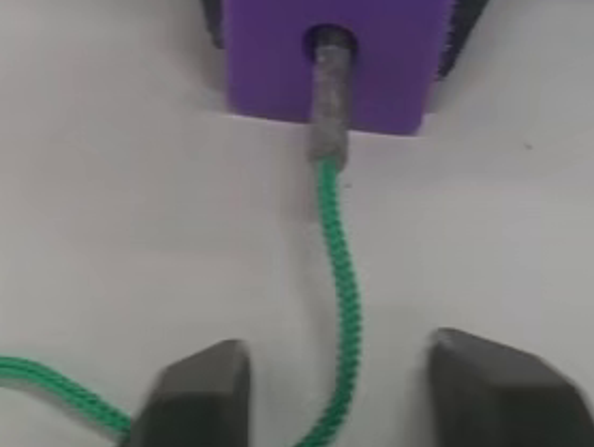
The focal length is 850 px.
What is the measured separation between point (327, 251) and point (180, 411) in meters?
0.04

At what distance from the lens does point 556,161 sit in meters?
0.13

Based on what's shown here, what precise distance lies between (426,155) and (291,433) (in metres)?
0.05

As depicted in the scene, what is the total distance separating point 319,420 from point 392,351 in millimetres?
13

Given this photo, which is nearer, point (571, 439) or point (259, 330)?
point (571, 439)

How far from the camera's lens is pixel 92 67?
137 millimetres

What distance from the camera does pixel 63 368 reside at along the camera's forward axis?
10.3cm

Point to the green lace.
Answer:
(334, 255)

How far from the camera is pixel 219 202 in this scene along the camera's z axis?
0.12 meters

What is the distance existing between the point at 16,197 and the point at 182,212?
2.5cm

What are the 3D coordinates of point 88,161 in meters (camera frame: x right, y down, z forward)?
(-0.031, -0.009, 0.125)

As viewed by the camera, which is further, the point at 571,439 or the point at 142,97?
the point at 142,97

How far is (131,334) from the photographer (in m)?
0.11

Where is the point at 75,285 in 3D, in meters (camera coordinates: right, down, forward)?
(-0.029, 0.008, 0.111)

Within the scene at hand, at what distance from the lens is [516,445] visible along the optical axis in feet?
0.23

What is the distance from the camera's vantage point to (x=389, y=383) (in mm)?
101

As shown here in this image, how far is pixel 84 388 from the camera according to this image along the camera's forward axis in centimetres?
10.0
